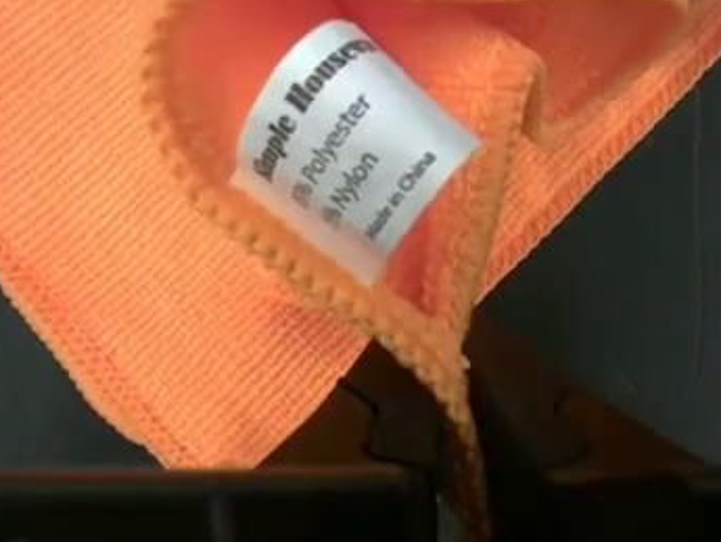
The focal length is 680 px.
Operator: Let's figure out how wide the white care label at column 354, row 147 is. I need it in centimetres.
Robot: ~2.5 centimetres
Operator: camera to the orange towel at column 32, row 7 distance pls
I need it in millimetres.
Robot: ~118 millimetres
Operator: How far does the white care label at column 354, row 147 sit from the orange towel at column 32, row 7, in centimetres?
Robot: ~7.2 centimetres
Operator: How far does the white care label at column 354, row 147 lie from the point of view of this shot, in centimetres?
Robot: ~8.6 centimetres
